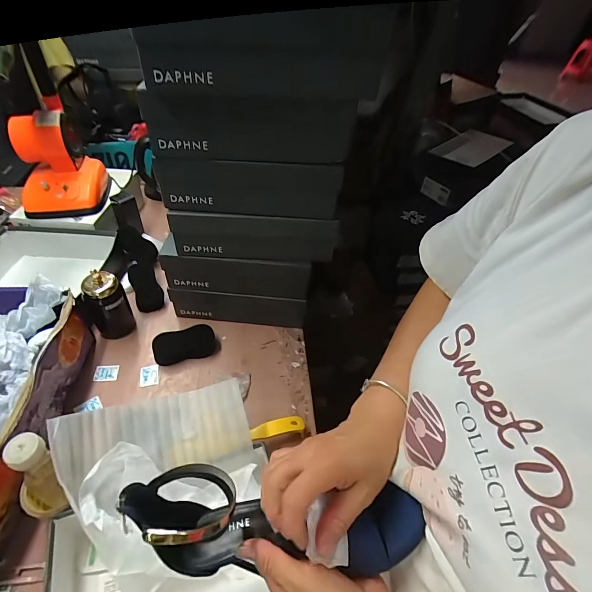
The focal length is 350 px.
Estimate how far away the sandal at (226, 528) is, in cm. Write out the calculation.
Opposite edges: (117, 510), (423, 512)
Physical size ≈ 26.6 cm
Size in the image = √((423 − 117)² + (512 − 510)²) = 306 px
Depth = focal length × physical size ÷ size in the image = 350 × 26.6 ÷ 306 = 30.4 cm
